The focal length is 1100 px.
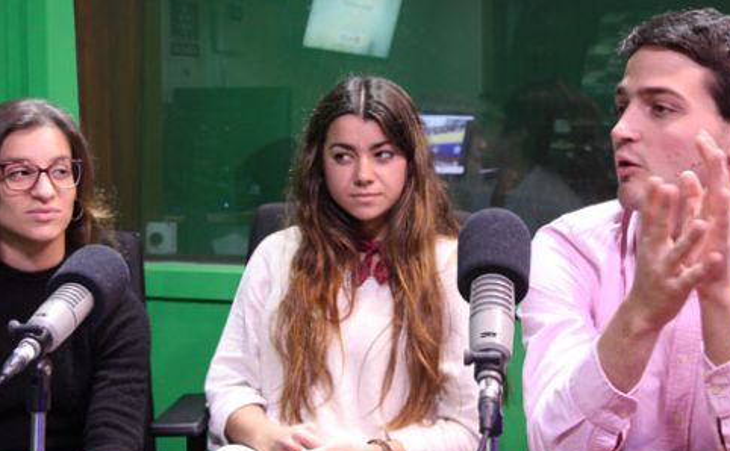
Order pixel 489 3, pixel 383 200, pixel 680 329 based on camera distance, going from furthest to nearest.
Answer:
pixel 489 3 > pixel 383 200 > pixel 680 329

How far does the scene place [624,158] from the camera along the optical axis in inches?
68.3

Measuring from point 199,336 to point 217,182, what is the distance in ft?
1.70

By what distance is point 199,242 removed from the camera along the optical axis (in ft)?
11.3

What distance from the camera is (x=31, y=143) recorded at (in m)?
2.35

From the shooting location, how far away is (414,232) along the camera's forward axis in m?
2.42

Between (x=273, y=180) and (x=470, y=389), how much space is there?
1281mm

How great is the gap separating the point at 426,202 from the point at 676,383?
87cm

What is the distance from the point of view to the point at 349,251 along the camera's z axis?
246cm

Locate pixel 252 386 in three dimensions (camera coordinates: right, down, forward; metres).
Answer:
(-0.25, 0.36, 2.45)

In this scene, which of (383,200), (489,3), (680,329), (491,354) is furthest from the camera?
(489,3)

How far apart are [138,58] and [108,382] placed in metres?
1.44

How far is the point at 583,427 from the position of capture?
1.56 m

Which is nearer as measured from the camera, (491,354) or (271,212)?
(491,354)

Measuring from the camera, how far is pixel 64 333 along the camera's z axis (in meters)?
1.39

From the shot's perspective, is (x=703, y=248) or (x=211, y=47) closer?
(x=703, y=248)

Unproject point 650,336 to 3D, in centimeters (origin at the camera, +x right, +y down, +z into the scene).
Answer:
(38, 15, 146)

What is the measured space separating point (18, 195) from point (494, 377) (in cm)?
144

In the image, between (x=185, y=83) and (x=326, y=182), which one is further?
(x=185, y=83)

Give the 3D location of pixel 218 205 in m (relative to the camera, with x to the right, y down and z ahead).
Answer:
(-0.46, -0.06, 3.44)

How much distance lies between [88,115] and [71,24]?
280mm

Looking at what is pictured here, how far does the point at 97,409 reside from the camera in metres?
2.27

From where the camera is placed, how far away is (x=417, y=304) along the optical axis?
2342 mm
